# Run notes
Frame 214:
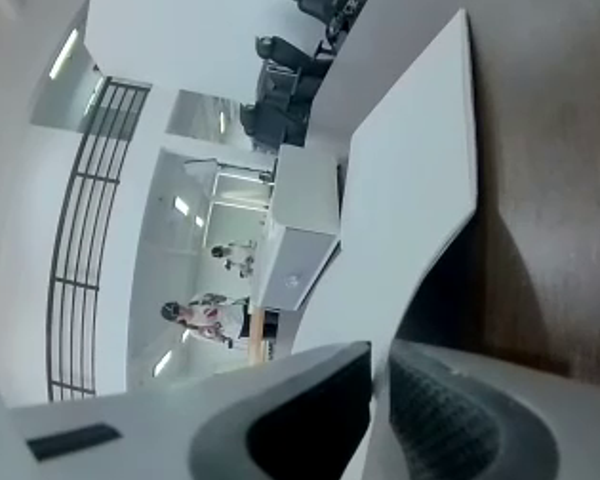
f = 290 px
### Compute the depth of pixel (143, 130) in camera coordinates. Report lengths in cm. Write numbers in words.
Four hundred thirteen centimetres

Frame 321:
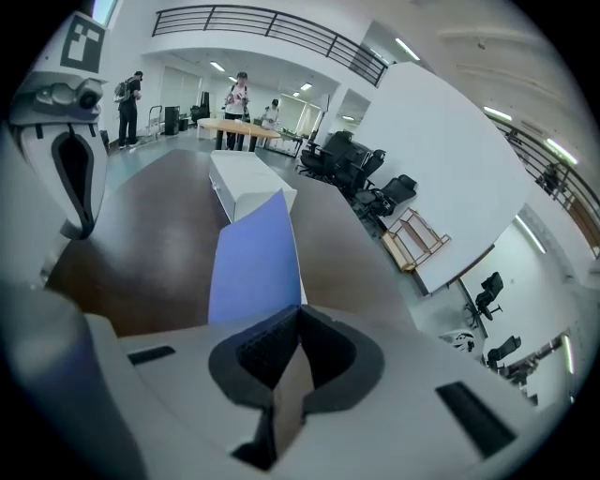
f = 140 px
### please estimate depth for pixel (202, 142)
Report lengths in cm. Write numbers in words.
Two hundred sixty-two centimetres

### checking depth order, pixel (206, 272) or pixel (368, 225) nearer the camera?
Pixel (206, 272)

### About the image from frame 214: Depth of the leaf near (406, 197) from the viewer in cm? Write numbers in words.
Seventeen centimetres

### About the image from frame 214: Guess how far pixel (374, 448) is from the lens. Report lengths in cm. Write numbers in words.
Twenty centimetres

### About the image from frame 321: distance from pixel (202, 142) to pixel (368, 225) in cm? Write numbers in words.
Four hundred ten centimetres

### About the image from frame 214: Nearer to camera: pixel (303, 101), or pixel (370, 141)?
Pixel (370, 141)

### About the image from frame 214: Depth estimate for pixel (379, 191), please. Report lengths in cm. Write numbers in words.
Twenty-two centimetres

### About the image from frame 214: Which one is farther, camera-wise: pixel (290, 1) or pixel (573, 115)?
Pixel (290, 1)

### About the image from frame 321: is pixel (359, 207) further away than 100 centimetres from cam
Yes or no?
Yes

